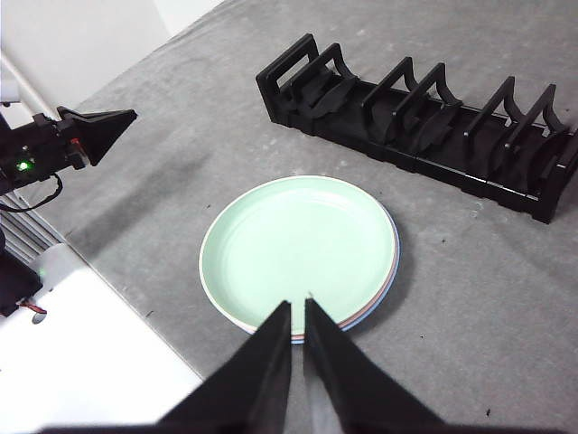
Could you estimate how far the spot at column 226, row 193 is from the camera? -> roughly 55.2 cm
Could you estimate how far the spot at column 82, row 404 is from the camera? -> roughly 40.9 cm
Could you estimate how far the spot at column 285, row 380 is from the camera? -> roughly 10.6 cm
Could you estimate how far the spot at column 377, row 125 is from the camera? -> roughly 51.5 cm
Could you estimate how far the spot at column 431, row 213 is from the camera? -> roughly 44.5 cm
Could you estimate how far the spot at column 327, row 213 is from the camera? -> roughly 47.3 cm
